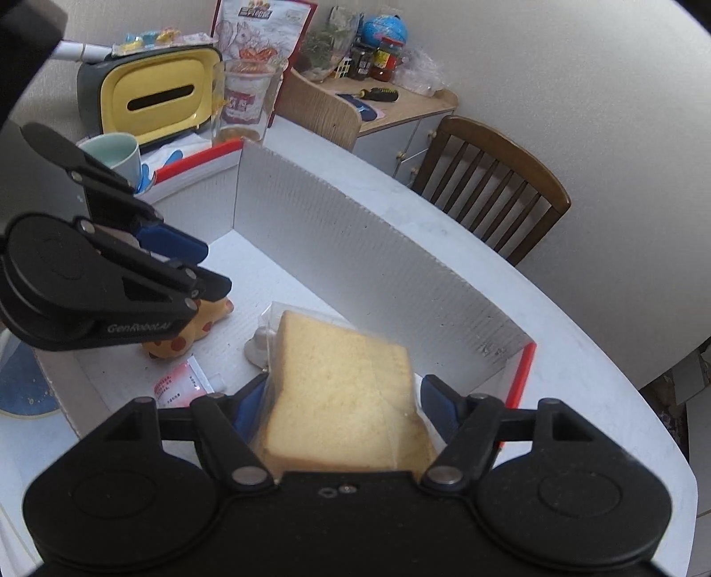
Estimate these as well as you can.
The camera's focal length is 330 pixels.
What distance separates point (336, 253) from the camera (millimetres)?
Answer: approximately 262 millimetres
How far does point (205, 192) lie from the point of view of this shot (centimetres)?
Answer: approximately 25.0 centimetres
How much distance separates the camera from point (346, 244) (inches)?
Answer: approximately 9.8 inches
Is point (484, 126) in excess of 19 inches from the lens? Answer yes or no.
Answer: yes
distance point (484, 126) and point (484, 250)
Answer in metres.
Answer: approximately 0.608 metres
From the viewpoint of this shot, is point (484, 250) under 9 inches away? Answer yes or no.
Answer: no
